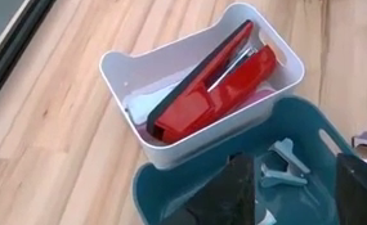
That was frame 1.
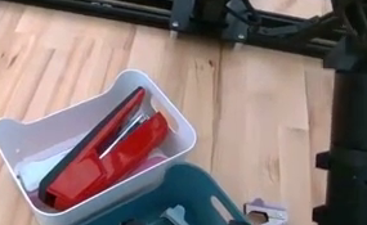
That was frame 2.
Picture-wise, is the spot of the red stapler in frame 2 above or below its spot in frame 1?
below
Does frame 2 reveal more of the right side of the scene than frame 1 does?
yes
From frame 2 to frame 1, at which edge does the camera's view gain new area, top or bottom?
bottom
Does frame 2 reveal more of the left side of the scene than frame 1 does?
no
